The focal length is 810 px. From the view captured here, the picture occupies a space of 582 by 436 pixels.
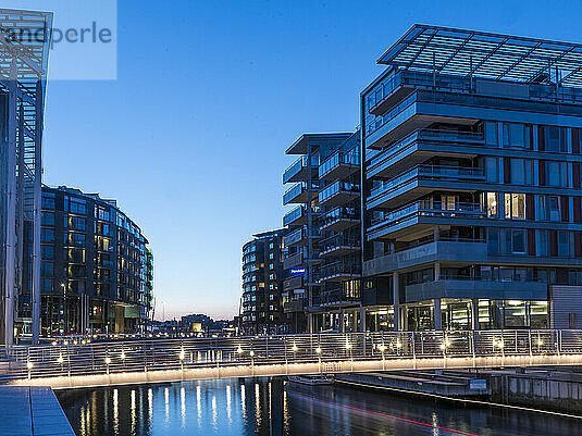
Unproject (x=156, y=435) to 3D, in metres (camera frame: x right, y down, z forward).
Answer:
(-8.65, 13.95, 52.01)

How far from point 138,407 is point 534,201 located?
39.3m

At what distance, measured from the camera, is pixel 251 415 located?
61.8m

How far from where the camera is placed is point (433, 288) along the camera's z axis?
71.5m

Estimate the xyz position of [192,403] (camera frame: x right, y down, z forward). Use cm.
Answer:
(-871, 1637, 7145)

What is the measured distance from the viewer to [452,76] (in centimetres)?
7816

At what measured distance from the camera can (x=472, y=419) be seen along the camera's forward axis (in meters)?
56.6

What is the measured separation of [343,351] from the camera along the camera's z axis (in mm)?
45014

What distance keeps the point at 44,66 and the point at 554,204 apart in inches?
1788

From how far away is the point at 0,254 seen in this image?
7028 centimetres

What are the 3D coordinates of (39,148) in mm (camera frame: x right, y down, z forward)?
(-17734, -4914, 57131)

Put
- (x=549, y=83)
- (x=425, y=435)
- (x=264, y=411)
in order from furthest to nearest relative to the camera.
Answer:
(x=549, y=83)
(x=264, y=411)
(x=425, y=435)

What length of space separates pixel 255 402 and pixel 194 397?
29.3 feet

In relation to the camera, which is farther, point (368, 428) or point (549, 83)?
point (549, 83)

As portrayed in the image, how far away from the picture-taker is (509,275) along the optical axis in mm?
73032

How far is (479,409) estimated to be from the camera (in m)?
61.0

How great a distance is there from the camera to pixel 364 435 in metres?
51.0

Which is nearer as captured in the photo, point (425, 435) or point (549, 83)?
point (425, 435)

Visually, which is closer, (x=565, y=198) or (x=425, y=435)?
(x=425, y=435)

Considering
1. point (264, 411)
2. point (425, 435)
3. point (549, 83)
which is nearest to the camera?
point (425, 435)

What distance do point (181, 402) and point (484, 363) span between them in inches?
1395

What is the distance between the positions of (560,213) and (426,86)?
54.7 ft

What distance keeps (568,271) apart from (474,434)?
2897 cm
